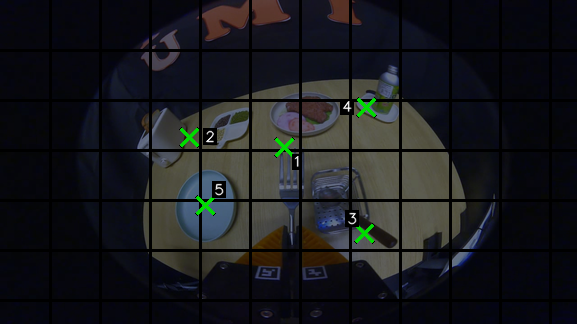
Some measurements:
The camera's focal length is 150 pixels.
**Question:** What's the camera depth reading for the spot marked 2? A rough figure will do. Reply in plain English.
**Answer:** Seen from the camera, the spot marked 2 lies at a depth of 0.50 metres.

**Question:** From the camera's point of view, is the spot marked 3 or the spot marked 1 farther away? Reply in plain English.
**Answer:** Of the pair the spot marked 1 and the spot marked 3, the one farther out is the spot marked 1.

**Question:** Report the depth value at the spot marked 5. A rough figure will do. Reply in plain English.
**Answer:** The camera is separated from the spot marked 5 by 0.32 metres.

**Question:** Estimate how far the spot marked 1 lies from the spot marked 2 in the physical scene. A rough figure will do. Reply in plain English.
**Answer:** The 3D distance between the spot marked 2 and the spot marked 1 comes to 0.44 metres.

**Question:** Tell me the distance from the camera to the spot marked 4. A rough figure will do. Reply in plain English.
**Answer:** The camera sees the spot marked 4 at a depth of 0.39 metres.

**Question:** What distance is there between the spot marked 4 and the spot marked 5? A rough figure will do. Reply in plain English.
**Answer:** Measured point to point, the spot marked 4 and the spot marked 5 are 0.57 metres apart.

